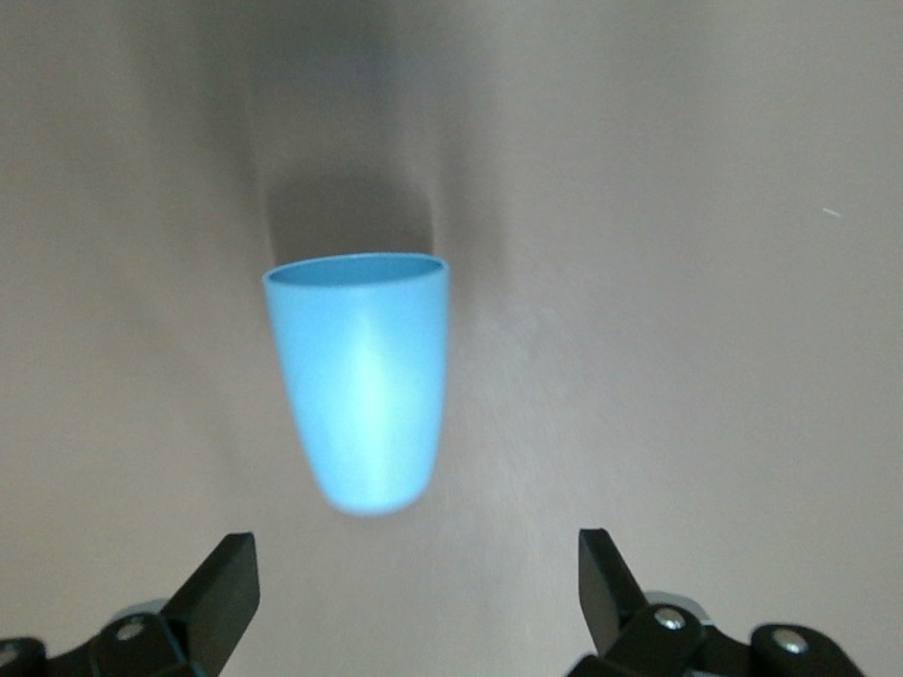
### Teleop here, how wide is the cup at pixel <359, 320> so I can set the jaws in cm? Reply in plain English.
Probably around 6.4 cm.

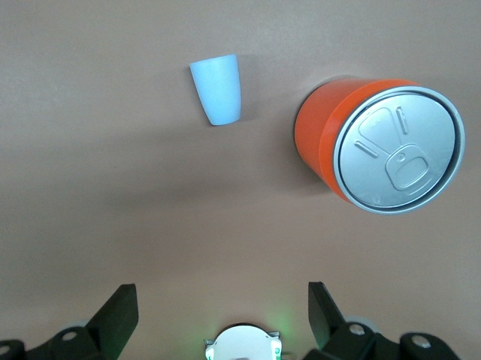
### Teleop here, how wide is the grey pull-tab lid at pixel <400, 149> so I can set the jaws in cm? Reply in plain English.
Probably around 16.3 cm.

